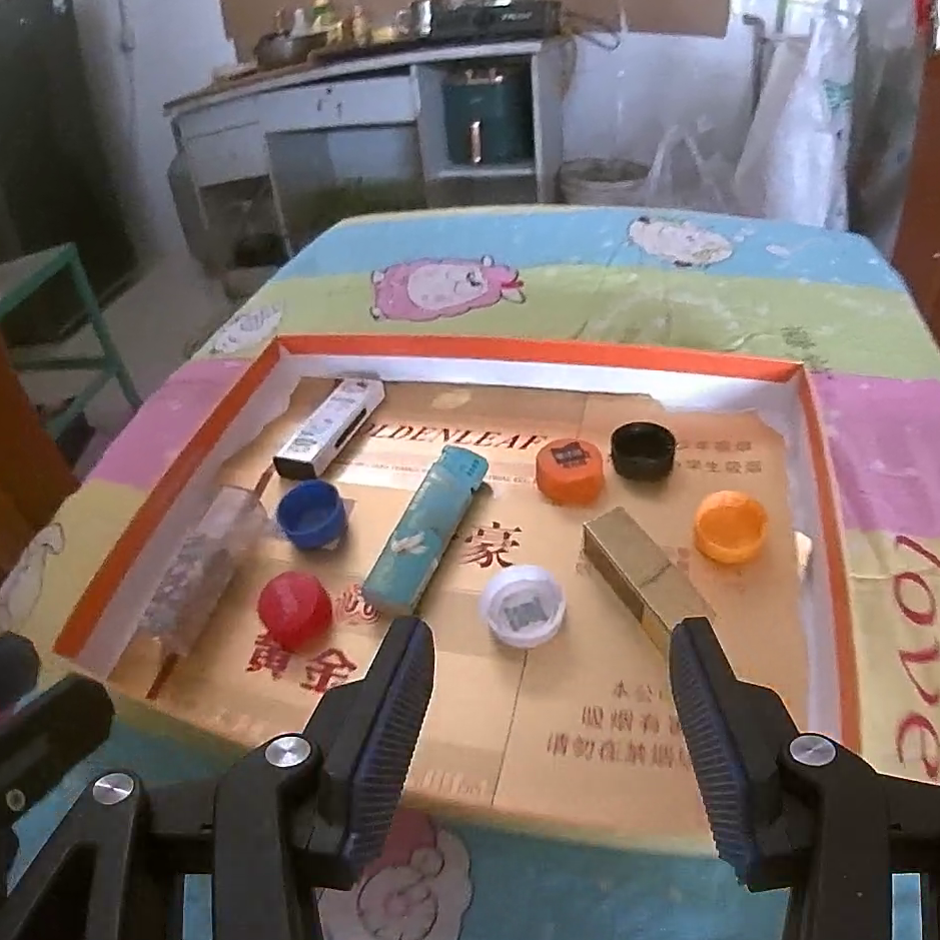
**Question:** teleop here, will the white cap at (520, 606) fit between the pads at 0.06 metres open?
a: No
b: Yes
**Answer:** b

**Question:** What's the as-the-crow-flies distance from the red cap at (292, 606) to the white cap at (520, 606)?
a: 0.090 metres
b: 0.046 metres
c: 0.176 metres
**Answer:** a

**Question:** Estimate the distance from the camera to the white cap at (520, 606).
a: 0.133 metres
b: 0.223 metres
**Answer:** b

